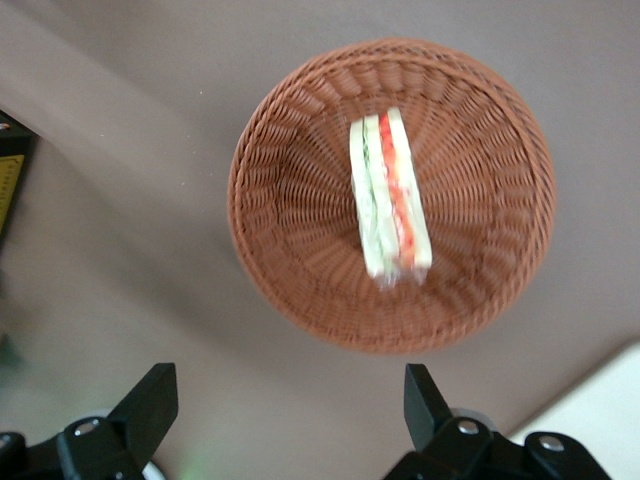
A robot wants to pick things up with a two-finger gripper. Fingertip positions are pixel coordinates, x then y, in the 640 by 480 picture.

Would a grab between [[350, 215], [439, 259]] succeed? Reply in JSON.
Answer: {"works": true}

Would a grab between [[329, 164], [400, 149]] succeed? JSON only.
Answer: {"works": false, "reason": "finger_hits_object"}

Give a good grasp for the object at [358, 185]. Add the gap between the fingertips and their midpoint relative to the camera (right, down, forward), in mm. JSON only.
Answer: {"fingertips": [[348, 218], [434, 201]], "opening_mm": 68, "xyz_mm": [54, -28, 307]}

